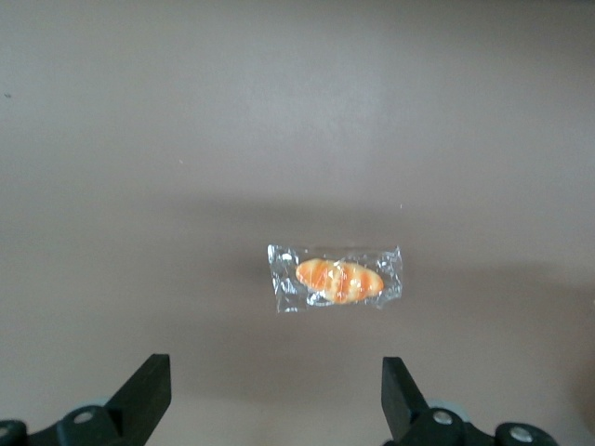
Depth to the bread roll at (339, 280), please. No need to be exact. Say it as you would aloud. Five hundred thirty millimetres.
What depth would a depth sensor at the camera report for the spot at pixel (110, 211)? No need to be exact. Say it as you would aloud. Five hundred forty-nine millimetres.
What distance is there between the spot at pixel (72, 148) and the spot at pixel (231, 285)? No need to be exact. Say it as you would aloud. Three hundred eleven millimetres.
